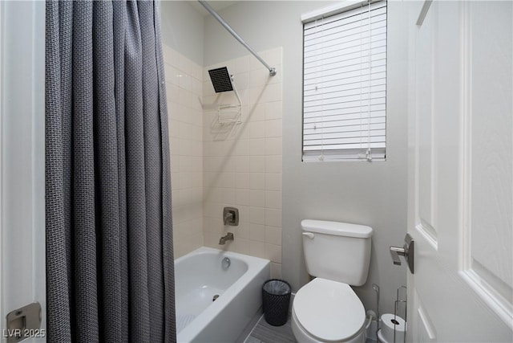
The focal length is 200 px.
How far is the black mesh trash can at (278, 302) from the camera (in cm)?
147.8
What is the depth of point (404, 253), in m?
0.620
